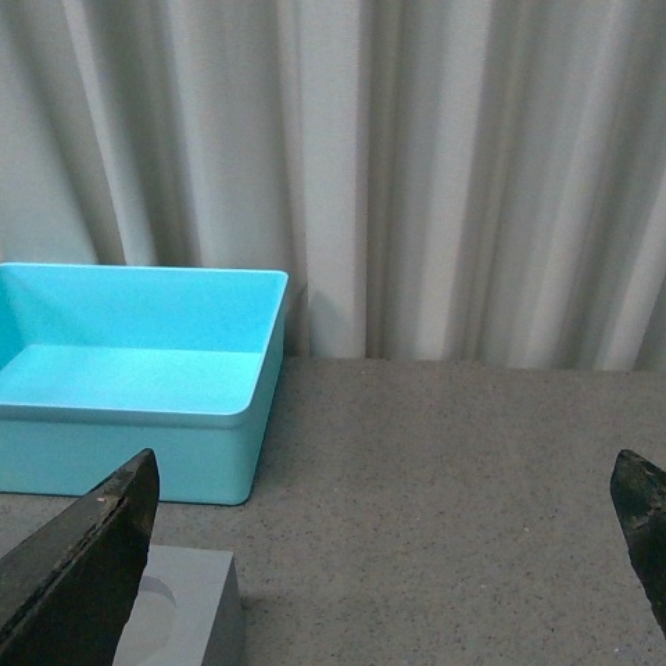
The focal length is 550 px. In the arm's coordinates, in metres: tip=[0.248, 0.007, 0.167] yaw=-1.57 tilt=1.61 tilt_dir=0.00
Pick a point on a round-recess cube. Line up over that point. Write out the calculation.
Round-recess cube: at (179, 612)
Where the gripper would land: below the image
Offset right in the image ≈ -0.086 m
Offset up in the image ≈ 0.101 m
Image right, in the arm's axes = (cos(yaw), sin(yaw)) = (cos(-1.57), sin(-1.57)) = (0.001, -1.000)
Image up, in the arm's axes = (-sin(yaw), cos(yaw)) = (1.000, 0.001)
Move = offset right · image right + offset up · image up = -0.086 · (0.001, -1.000) + 0.101 · (1.000, 0.001) = (0.101, 0.086) m
Target = tip + move = (0.248, 0.007) + (0.101, 0.086) = (0.349, 0.093) m
Distance to move = √(0.101² + 0.086²) = 0.133 m
Lined up to begin with (within 0.02 m)? 0.133 ≥ 0.02, so no
